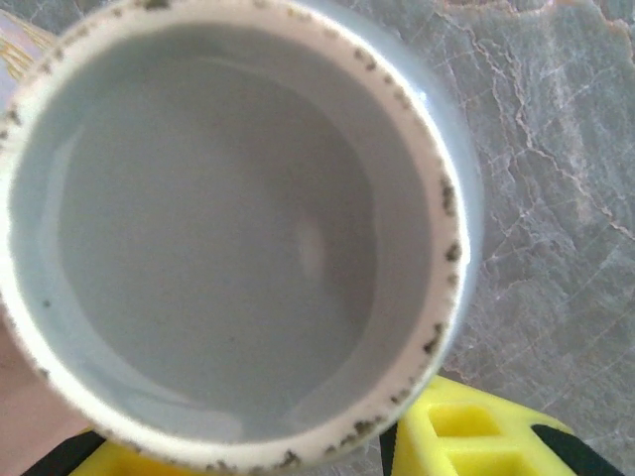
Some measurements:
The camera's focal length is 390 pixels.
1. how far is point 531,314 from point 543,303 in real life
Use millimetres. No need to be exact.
6 millimetres
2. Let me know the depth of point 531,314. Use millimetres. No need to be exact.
138 millimetres
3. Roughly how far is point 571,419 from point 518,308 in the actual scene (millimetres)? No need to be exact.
47 millimetres
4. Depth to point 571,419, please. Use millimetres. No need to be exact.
142 millimetres
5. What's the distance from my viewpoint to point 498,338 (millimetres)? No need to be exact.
140 millimetres
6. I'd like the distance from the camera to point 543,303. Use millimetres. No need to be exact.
136 millimetres
